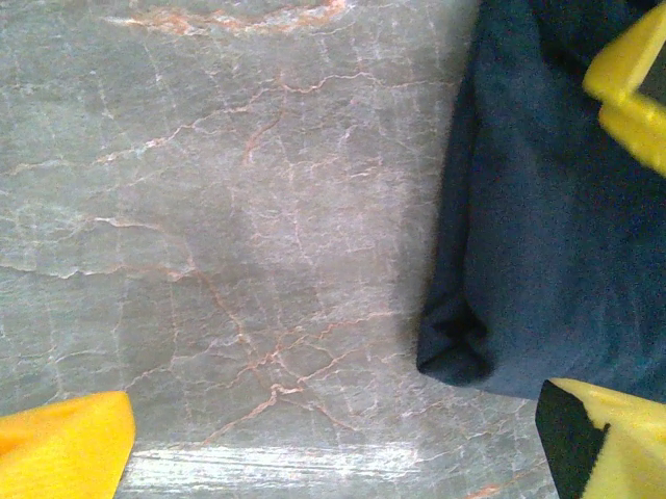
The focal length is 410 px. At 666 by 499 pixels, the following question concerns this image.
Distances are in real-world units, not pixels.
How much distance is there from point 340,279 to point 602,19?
18.7 cm

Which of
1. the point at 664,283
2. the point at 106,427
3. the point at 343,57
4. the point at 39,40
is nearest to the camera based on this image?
the point at 106,427

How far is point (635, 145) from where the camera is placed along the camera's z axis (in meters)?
0.189

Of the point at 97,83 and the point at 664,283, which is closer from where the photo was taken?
the point at 97,83

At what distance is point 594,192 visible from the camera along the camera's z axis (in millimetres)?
198

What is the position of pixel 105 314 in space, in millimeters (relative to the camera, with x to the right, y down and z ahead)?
(-89, 26, 163)

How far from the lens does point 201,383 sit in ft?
0.570

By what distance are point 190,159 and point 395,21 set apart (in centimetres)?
11.5

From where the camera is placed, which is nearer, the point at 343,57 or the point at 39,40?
the point at 39,40

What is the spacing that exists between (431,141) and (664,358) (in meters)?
0.161

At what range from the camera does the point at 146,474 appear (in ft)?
0.556

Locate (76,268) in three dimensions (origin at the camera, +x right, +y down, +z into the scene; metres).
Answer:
(-0.099, 0.007, 0.160)

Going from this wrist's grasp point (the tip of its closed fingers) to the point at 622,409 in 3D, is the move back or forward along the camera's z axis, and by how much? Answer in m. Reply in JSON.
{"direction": "back", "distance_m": 0.019}

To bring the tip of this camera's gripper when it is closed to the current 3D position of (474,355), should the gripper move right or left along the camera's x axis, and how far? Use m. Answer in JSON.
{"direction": "right", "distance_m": 0.061}

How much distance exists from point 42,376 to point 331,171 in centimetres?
14.4

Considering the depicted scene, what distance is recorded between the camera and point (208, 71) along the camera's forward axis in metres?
0.170

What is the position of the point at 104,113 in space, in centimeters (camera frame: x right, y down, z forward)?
(-8.8, -5.4, 16.0)

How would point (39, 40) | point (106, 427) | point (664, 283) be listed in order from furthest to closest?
1. point (664, 283)
2. point (39, 40)
3. point (106, 427)

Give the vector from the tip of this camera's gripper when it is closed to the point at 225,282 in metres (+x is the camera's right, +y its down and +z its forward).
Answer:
(-0.045, -0.021, 0.081)

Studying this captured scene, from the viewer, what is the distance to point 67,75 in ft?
0.512

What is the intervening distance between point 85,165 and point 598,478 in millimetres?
184

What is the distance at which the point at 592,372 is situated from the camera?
191mm

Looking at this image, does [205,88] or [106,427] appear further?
[205,88]

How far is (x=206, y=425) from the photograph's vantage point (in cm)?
17.5

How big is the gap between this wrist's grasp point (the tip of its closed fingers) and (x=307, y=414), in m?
0.102

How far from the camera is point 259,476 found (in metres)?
0.182

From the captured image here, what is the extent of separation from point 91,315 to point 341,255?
10.7 centimetres
